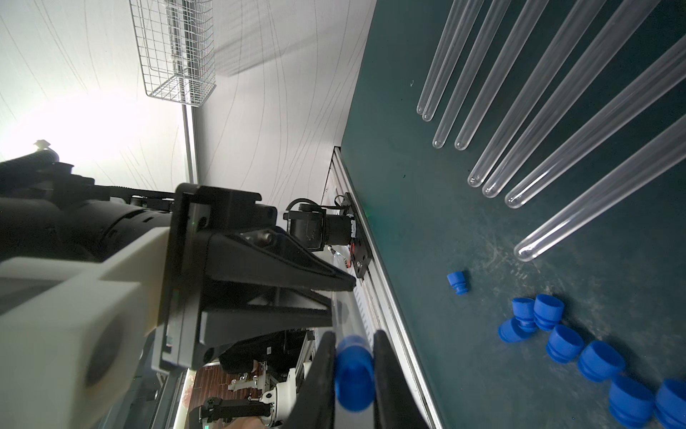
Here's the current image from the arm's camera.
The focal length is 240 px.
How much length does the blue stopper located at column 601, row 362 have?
0.023 m

